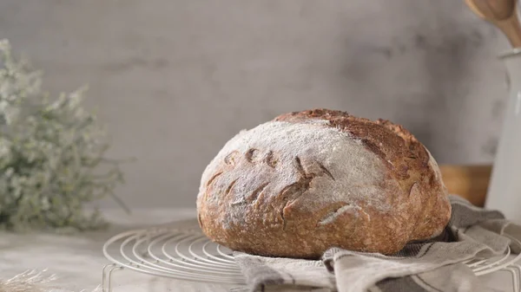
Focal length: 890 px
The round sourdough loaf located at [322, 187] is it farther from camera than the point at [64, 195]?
Nope
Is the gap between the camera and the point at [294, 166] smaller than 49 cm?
Nope
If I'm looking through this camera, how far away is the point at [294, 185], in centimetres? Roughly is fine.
75 cm
